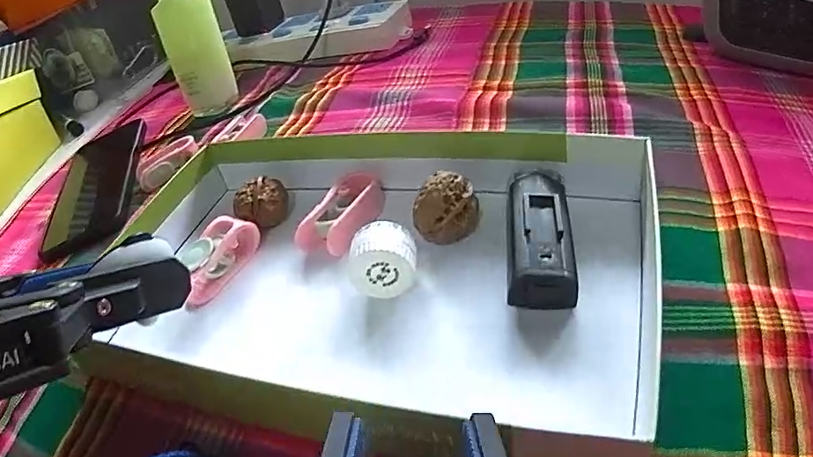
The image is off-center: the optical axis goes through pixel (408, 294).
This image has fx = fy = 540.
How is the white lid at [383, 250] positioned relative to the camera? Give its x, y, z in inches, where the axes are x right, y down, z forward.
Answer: (-0.3, -0.7, 8.2)
